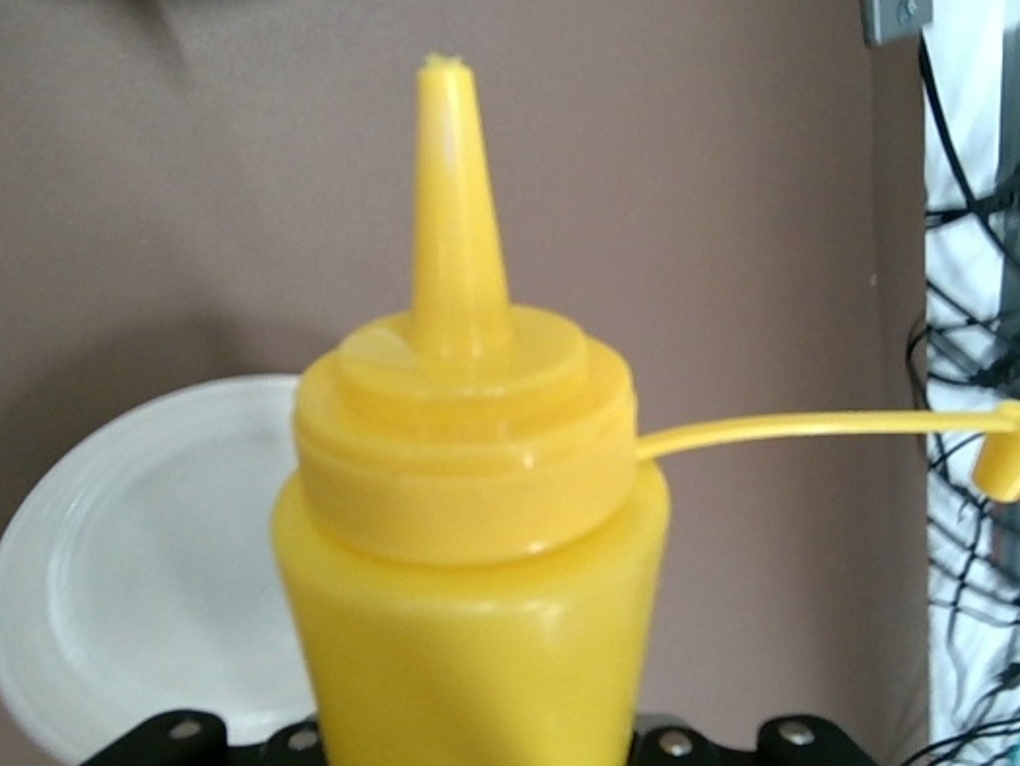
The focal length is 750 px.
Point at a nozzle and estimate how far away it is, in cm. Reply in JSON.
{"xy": [461, 304], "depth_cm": 7.7}
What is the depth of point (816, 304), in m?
0.434
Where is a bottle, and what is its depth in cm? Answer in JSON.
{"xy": [469, 514], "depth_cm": 7.0}
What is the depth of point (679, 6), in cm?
33.5
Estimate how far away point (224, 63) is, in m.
0.265
